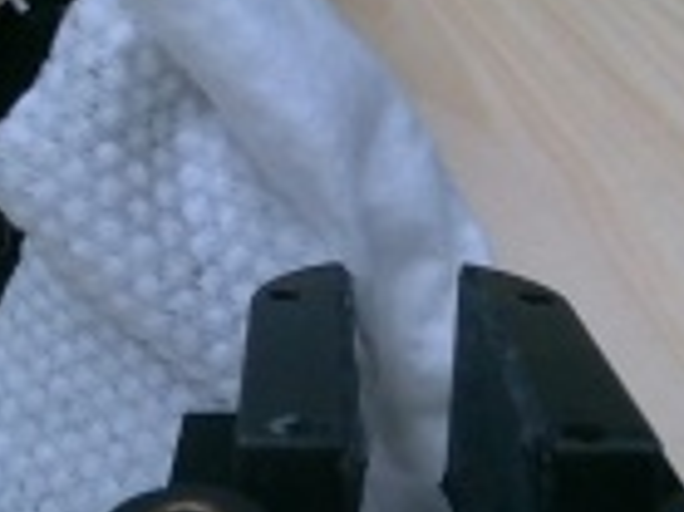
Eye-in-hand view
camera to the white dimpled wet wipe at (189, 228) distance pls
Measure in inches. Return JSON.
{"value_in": 4.3}
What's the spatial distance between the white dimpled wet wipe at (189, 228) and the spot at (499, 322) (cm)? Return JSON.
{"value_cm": 3.5}
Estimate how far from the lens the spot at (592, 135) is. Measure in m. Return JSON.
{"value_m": 0.209}
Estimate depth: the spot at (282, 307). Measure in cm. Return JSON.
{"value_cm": 9.2}
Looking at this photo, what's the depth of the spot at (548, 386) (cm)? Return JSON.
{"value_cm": 8.0}
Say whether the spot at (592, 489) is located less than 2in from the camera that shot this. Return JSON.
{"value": false}
